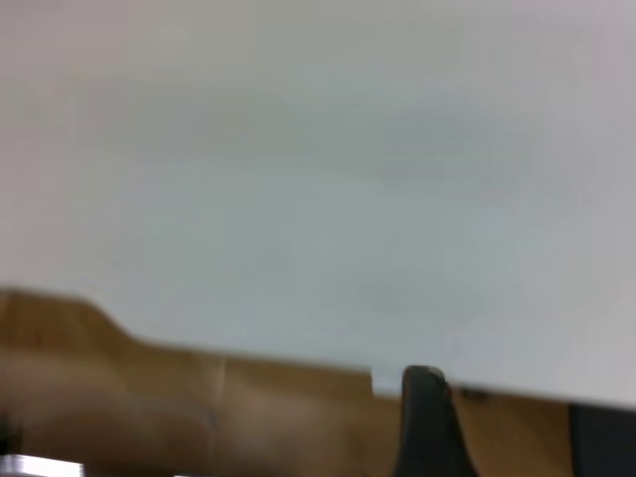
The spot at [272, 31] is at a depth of 45.5 cm.
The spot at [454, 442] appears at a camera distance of 9.6 cm.
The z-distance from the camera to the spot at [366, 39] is 45.6 cm.
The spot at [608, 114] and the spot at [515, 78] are 7.4 cm apart.
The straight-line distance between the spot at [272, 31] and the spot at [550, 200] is 23.9 cm.
